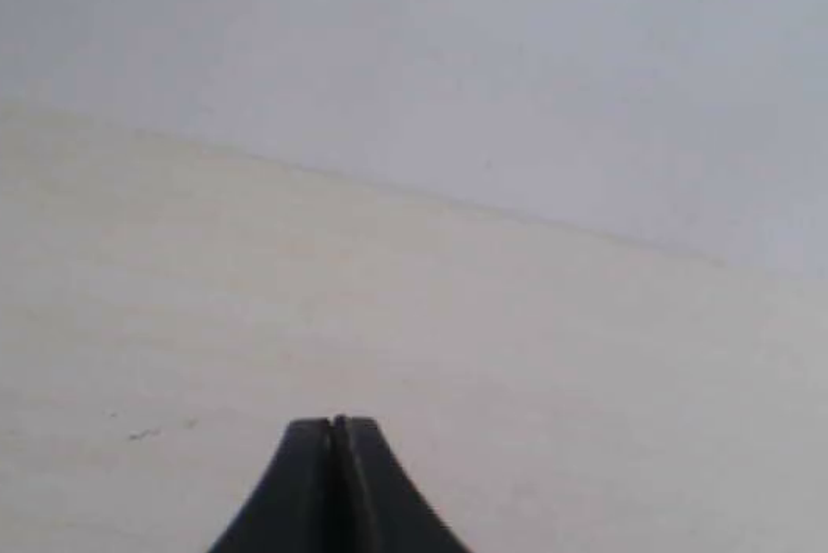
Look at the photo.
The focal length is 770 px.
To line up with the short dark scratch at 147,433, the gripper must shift left.
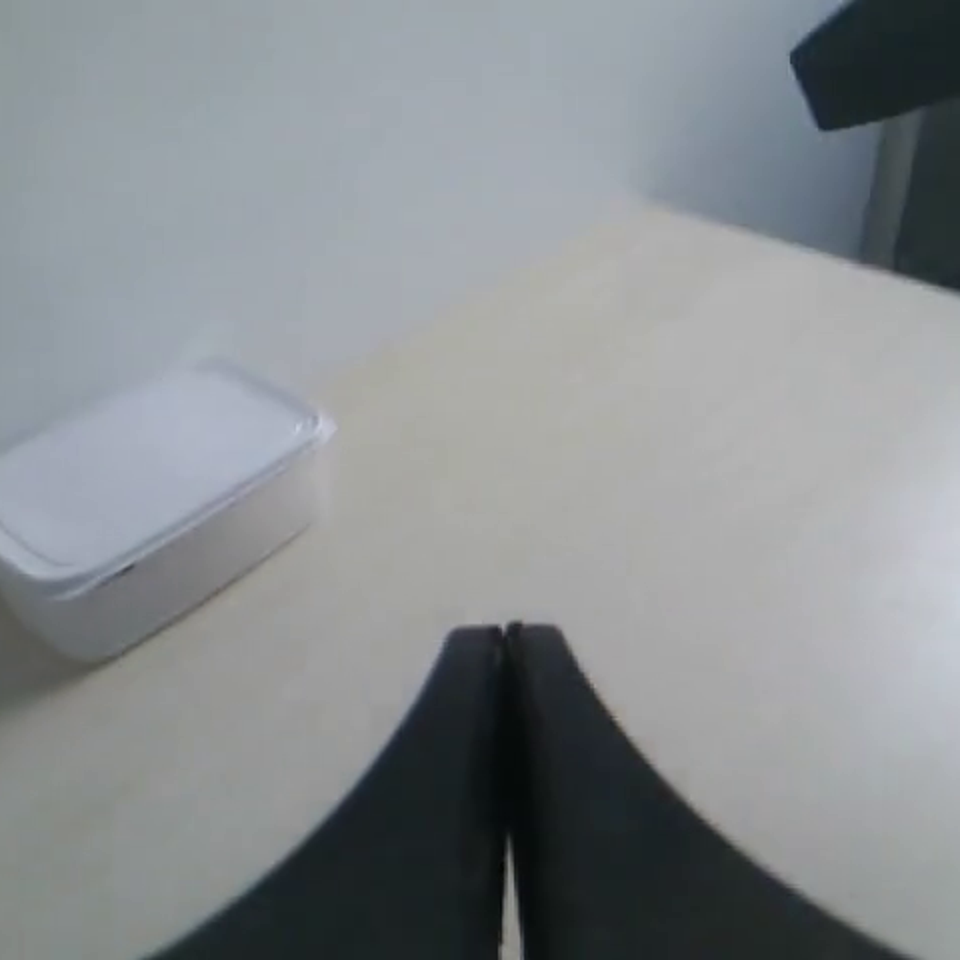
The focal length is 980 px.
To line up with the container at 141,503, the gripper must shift left.
